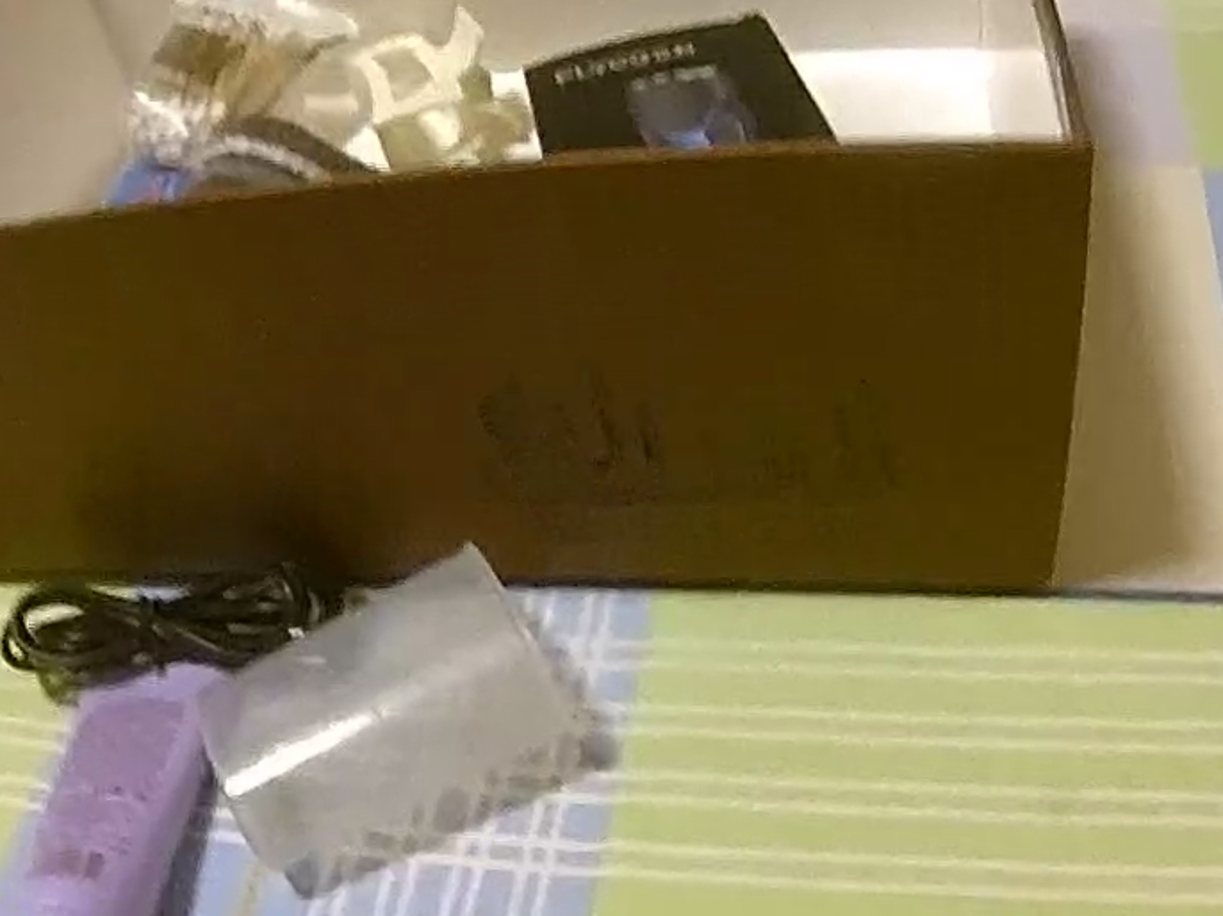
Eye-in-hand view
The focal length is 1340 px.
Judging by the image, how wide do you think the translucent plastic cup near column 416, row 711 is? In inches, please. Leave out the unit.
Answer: 2.9
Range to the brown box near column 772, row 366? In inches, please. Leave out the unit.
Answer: 9.7
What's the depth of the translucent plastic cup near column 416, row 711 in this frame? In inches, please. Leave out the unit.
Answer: 10.8
